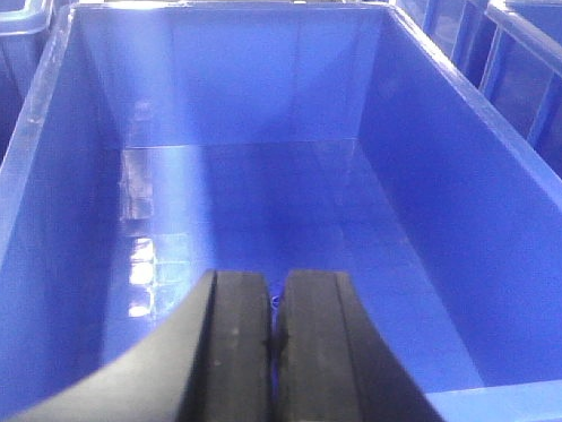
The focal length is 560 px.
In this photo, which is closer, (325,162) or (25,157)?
(25,157)

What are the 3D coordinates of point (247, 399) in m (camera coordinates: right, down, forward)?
(-0.005, 0.028, 0.085)

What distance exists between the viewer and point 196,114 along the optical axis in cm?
63.6

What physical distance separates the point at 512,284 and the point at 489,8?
0.357 meters

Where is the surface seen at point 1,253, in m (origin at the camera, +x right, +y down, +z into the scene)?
(-0.144, 0.022, 0.285)

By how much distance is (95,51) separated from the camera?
1.876ft

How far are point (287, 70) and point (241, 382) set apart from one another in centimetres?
56.6

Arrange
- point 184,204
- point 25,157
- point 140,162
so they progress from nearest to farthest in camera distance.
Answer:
1. point 25,157
2. point 184,204
3. point 140,162

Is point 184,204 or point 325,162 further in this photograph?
point 325,162

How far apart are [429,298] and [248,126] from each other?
288 millimetres

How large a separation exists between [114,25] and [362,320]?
1.763 feet

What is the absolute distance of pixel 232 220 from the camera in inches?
22.37

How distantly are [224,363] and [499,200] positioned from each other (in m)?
0.363

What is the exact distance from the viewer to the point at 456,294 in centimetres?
47.8

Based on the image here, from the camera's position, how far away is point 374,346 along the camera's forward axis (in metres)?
0.093

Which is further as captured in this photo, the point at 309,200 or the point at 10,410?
the point at 309,200

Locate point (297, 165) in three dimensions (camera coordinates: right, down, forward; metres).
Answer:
(0.020, -0.053, 0.647)

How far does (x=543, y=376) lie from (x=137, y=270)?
0.328 m

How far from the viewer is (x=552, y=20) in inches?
25.46

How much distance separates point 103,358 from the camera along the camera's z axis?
43.2cm

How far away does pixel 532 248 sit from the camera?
14.99 inches

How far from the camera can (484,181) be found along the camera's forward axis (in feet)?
1.409

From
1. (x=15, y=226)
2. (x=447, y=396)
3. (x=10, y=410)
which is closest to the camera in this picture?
(x=447, y=396)
